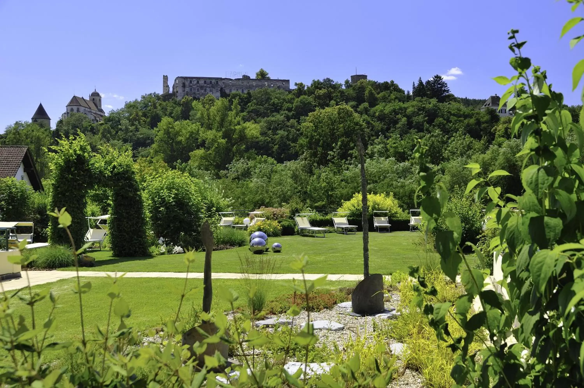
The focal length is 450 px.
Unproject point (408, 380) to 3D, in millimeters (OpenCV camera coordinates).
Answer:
(928, 1485, 3613)

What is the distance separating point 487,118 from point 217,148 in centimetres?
2939

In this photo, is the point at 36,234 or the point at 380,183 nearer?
the point at 36,234

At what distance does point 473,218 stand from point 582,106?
38.7ft

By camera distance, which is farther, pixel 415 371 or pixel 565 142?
pixel 415 371

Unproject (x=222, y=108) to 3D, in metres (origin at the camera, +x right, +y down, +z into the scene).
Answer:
(-8.79, -10.79, 57.53)

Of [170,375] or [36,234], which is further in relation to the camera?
[36,234]

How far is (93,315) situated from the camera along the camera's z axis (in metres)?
6.08

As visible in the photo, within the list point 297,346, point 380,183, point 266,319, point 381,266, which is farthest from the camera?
point 380,183

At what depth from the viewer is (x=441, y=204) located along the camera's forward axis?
1365 millimetres

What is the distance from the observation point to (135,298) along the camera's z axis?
7094mm

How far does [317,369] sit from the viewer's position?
3504 mm

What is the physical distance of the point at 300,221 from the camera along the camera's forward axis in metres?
18.6

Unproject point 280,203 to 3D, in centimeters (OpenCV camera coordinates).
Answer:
(-61, 52, 2433)

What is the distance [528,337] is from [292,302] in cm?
520

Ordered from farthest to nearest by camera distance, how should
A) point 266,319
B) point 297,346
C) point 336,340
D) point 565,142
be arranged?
point 266,319 → point 336,340 → point 297,346 → point 565,142

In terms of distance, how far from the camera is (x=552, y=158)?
47.5 inches

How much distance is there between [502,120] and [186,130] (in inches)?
1468

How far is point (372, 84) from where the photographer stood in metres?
61.2

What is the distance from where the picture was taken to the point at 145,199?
1440 cm

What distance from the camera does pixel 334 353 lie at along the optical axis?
13.4ft

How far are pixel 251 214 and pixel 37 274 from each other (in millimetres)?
11559

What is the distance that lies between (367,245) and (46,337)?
557 cm
